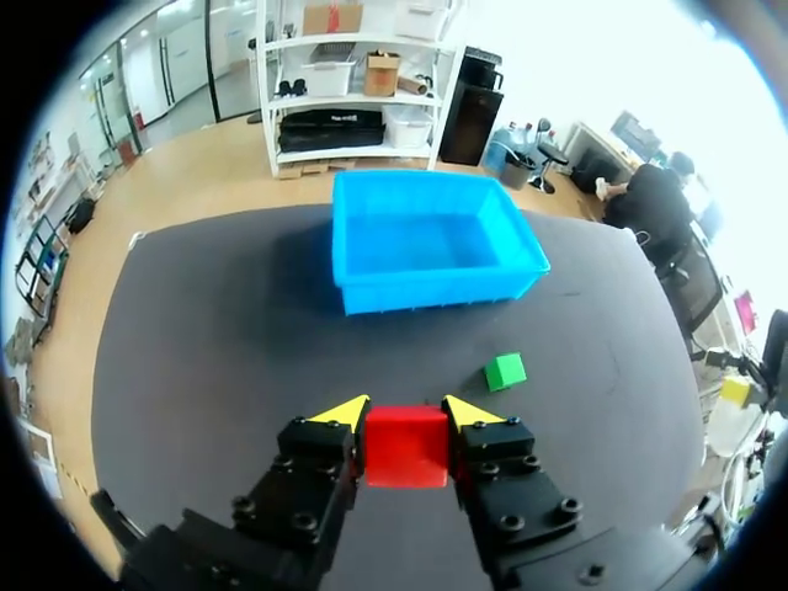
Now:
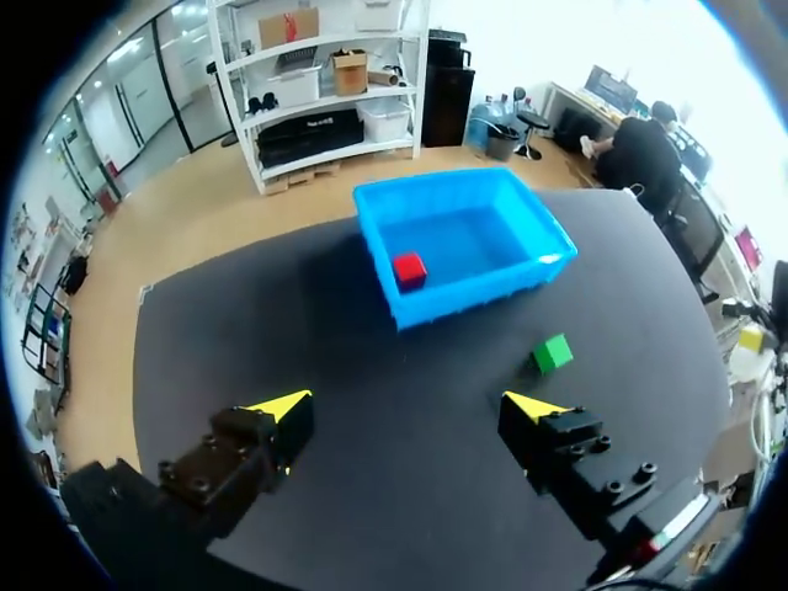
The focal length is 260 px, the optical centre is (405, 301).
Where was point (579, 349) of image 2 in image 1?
[535, 371]
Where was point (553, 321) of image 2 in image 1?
[512, 339]
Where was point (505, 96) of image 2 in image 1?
[529, 126]
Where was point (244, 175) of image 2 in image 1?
[261, 155]
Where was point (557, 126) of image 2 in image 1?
[576, 164]
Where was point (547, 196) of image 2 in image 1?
[539, 219]
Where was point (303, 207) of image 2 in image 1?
[310, 197]
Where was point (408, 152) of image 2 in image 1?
[423, 162]
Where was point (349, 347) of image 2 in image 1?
[298, 321]
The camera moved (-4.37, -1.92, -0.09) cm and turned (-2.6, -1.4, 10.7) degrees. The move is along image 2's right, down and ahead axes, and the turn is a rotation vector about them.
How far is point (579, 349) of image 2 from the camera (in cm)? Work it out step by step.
In image 1: (535, 371)
Lens distortion: too large to triangulate
Depth ≈ 26.9 cm
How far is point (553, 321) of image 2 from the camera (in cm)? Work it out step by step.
In image 1: (512, 339)
Lens distortion: too large to triangulate
Depth ≈ 28.6 cm
